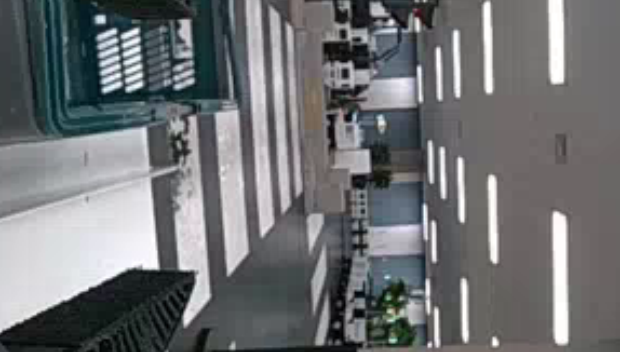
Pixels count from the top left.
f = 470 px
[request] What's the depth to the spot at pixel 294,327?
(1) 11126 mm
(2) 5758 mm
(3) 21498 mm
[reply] 2
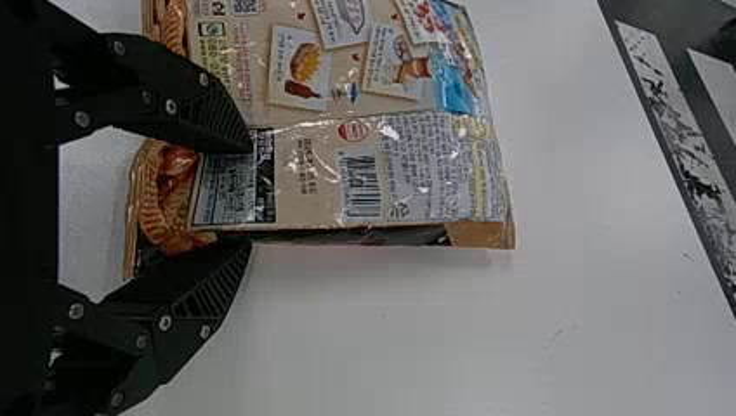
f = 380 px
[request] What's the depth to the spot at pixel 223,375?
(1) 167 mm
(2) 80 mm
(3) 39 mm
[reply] 1
